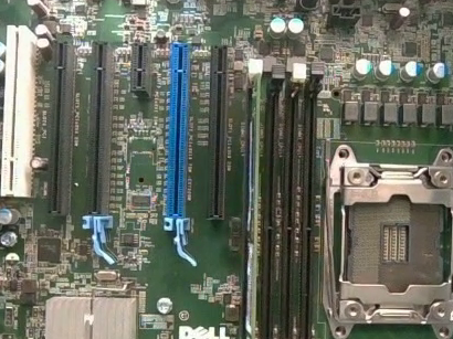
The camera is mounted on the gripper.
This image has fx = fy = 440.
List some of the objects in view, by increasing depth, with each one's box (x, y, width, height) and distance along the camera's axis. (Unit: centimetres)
1. white expansion slot: [0, 25, 36, 173]; 22.0 cm
2. blue expansion slot: [164, 43, 33, 223]; 22.1 cm
3. black memory slot: [50, 38, 25, 177]; 22.2 cm
4. black memory slot: [87, 42, 27, 172]; 22.5 cm
5. cylindrical capacitor: [390, 7, 21, 23]; 22.5 cm
6. cylindrical capacitor: [268, 17, 18, 22]; 22.7 cm
7. cylindrical capacitor: [375, 60, 18, 22]; 22.9 cm
8. cylindrical capacitor: [425, 62, 22, 22]; 22.9 cm
9. black memory slot: [208, 46, 21, 174]; 22.9 cm

